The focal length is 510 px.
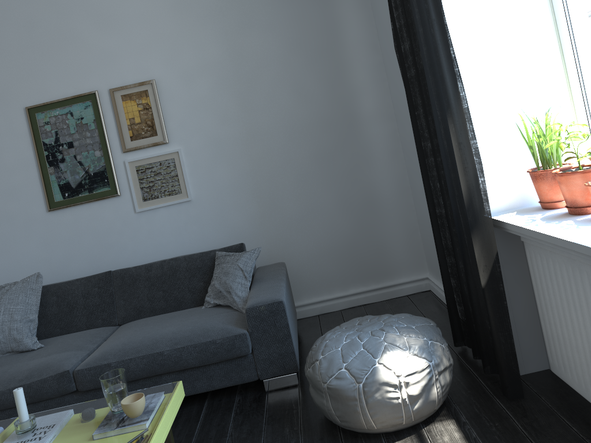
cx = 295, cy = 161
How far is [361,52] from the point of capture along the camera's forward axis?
3.91 metres

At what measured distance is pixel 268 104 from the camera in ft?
12.8

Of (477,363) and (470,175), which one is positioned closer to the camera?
(470,175)

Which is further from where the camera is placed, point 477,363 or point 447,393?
point 477,363

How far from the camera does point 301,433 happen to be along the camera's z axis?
2.29 metres

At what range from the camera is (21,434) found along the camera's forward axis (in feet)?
6.41

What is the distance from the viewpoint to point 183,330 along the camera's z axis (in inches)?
114

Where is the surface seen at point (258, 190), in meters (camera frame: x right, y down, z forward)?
(-0.28, 0.22, 3.91)

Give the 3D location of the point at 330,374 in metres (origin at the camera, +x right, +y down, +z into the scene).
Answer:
(0.15, 0.92, 2.18)

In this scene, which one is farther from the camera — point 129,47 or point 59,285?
point 129,47

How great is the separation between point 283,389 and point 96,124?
239 centimetres

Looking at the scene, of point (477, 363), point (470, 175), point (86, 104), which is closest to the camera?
point (470, 175)

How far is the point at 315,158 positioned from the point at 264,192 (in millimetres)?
476

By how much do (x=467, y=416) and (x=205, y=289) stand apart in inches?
74.0

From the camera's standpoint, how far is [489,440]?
196 cm

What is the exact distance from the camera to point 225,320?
116 inches

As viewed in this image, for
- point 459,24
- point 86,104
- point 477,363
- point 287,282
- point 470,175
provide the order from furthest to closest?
1. point 86,104
2. point 287,282
3. point 477,363
4. point 459,24
5. point 470,175

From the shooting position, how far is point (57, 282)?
3890mm

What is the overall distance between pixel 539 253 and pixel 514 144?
0.57m

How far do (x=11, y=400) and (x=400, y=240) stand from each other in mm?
2705

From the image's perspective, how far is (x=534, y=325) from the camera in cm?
238

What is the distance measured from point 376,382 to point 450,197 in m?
0.90

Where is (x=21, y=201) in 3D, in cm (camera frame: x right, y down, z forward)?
(-210, 31, 388)
